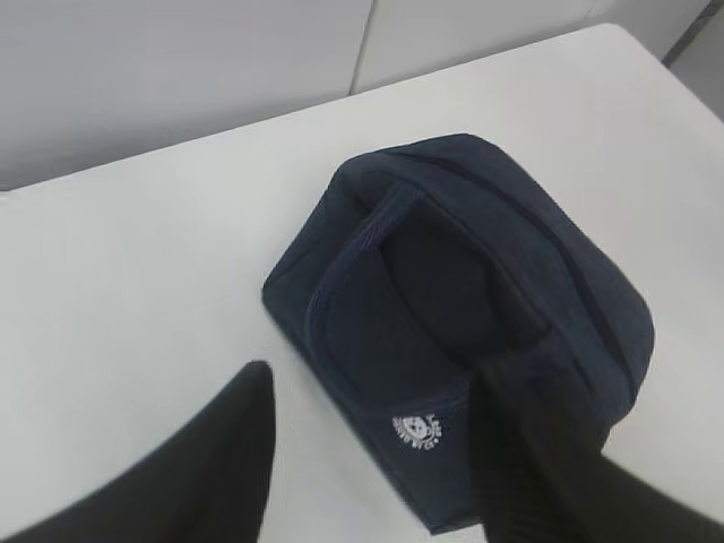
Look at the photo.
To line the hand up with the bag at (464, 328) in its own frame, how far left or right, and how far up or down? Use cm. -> 5.3 centimeters to the right, 7.6 centimeters down
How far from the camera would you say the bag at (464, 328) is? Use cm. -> ~30.7 centimeters
